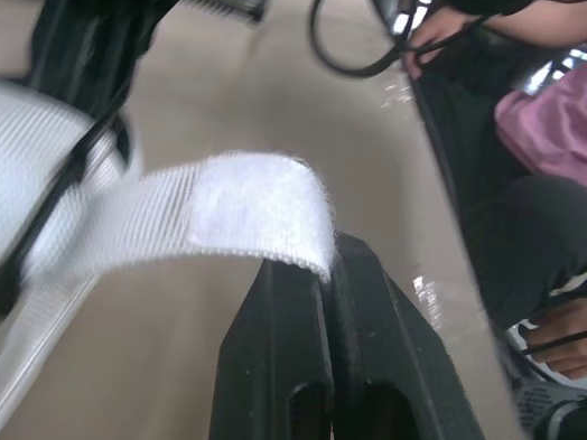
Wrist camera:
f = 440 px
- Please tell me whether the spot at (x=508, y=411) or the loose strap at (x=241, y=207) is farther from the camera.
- The spot at (x=508, y=411)
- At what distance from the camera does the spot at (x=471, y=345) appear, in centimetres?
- 16.9 cm
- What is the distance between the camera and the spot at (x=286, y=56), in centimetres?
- 28.8 cm
